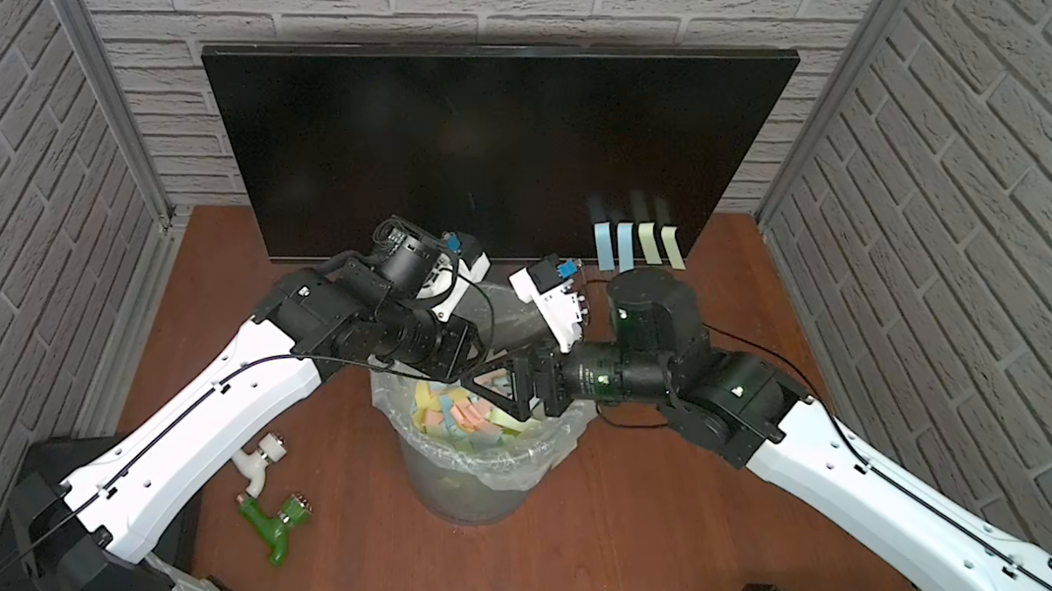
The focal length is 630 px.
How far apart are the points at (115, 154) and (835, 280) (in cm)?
124.5
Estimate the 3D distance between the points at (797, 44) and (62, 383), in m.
1.24
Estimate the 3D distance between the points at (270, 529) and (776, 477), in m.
0.62
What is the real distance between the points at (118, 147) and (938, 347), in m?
1.29
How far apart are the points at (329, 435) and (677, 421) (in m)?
0.56
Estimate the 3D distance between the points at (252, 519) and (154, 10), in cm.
75.5
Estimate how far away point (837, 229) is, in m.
1.06
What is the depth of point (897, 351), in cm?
91.9
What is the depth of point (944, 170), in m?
0.83
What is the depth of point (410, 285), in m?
0.56
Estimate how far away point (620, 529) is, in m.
0.86
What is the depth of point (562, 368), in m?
0.60
